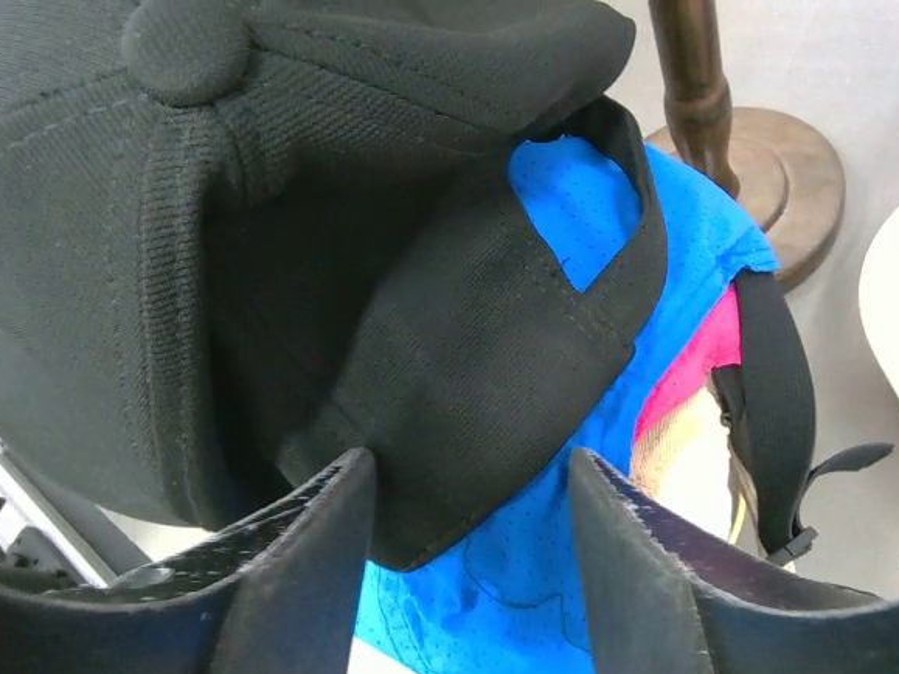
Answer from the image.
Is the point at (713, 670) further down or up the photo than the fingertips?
In the photo, the point at (713, 670) appears further down.

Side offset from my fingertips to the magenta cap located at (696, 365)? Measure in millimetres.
59 millimetres right, approximately.

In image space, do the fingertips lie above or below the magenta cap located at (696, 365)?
In the photo, the fingertips are below the magenta cap located at (696, 365).

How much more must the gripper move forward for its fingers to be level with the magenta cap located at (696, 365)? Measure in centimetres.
Looks like 2.4 centimetres.

